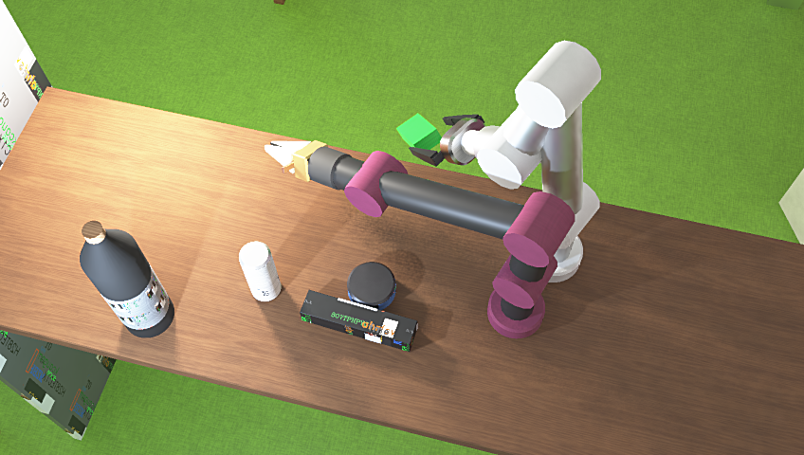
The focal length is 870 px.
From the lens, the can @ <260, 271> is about 1.43 m away.
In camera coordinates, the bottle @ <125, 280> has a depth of 1.32 m.
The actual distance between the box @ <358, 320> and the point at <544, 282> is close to 0.33 m.
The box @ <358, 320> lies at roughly 1.47 m from the camera.
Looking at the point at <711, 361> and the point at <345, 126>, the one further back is the point at <345, 126>.
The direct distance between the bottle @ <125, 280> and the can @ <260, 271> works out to 0.22 m.
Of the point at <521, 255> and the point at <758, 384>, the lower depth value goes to the point at <521, 255>.
